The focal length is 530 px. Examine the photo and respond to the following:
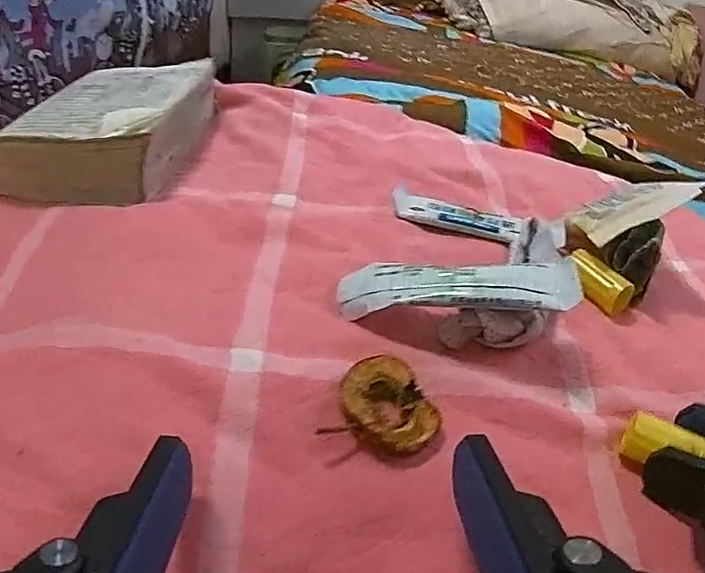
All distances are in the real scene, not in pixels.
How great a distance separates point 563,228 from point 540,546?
16.4 centimetres

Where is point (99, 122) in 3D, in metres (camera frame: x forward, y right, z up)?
(0.215, -0.115, 0.078)

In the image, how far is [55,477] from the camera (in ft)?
0.375

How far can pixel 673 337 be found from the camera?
185 mm

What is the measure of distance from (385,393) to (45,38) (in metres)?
0.860

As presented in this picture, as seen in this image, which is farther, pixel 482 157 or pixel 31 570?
pixel 482 157

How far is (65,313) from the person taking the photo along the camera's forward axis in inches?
6.30

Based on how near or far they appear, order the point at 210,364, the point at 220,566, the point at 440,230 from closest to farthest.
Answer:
1. the point at 220,566
2. the point at 210,364
3. the point at 440,230

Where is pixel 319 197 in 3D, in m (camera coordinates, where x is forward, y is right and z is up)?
(0.235, -0.014, 0.040)

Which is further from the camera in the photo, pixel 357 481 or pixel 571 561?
pixel 357 481

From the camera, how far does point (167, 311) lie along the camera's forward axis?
0.540 feet

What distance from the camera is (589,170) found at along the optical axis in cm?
31.8

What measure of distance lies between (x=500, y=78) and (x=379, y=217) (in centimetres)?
106.2

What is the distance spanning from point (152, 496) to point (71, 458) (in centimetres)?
4.9

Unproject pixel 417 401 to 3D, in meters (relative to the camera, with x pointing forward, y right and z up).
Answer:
(0.142, 0.018, -0.031)

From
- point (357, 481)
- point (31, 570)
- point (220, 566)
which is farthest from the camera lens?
point (357, 481)

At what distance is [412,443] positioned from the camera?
13.3 cm

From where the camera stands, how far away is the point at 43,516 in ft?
0.346

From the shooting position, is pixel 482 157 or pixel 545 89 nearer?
pixel 482 157

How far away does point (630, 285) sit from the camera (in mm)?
187

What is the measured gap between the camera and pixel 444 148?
29.5 centimetres

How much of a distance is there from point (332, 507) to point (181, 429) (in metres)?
0.045

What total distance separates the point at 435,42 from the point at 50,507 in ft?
5.101
